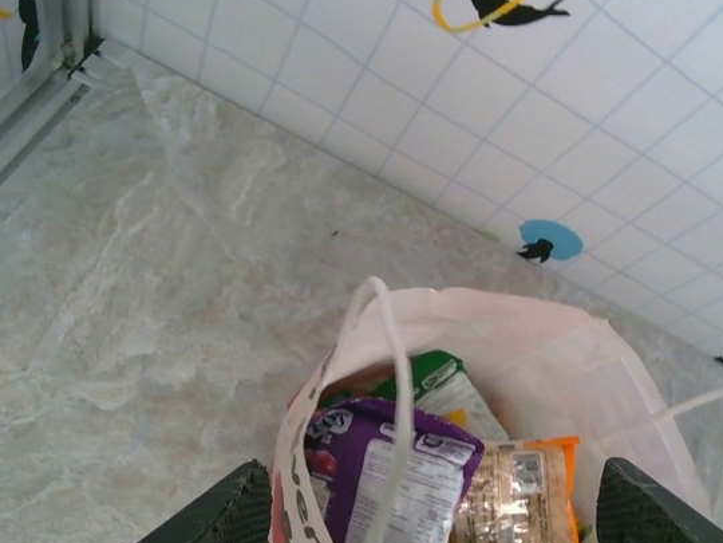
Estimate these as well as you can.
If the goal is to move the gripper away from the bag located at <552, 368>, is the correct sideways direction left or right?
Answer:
left
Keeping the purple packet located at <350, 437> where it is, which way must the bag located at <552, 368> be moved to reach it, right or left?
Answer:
left
